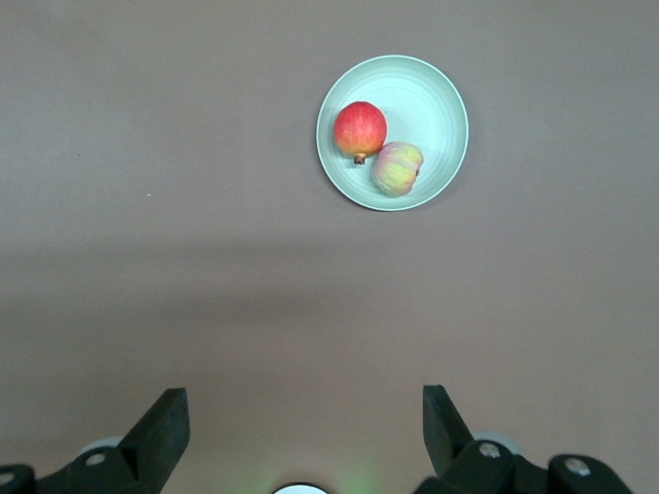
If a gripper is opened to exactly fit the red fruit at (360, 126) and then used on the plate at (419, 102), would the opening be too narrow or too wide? too narrow
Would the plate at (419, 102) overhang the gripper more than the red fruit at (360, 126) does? yes
